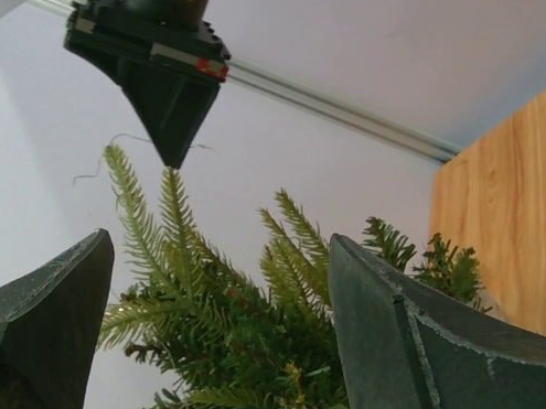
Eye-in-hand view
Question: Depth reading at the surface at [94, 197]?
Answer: 679mm

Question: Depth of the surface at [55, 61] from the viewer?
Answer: 744mm

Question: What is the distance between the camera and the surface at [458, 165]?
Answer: 821mm

